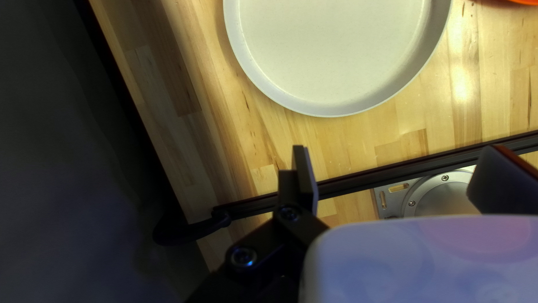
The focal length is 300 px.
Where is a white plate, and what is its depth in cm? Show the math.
Position in the image: (331, 54)
Opposite edges: (237, 58), (428, 58)
Span in pixels = 428 − 237 = 191 px
True span ≈ 22.5 cm
Distance = focal length × true span / span in pixels = 300 × 22.5 / 191 = 35.3 cm
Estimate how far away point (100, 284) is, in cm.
36.9
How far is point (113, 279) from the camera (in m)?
0.388
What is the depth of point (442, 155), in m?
0.404
